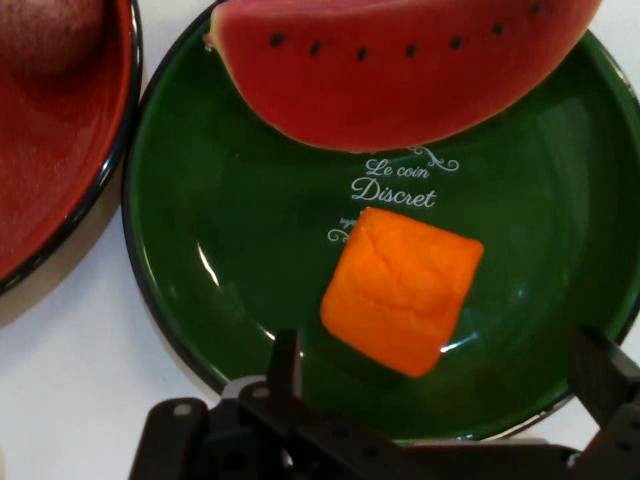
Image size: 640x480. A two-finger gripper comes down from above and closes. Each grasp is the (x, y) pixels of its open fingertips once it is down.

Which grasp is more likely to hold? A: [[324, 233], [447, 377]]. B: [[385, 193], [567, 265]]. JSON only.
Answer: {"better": "A", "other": "slips"}

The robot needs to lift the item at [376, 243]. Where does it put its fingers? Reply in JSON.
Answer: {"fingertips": [[313, 259], [473, 329]]}

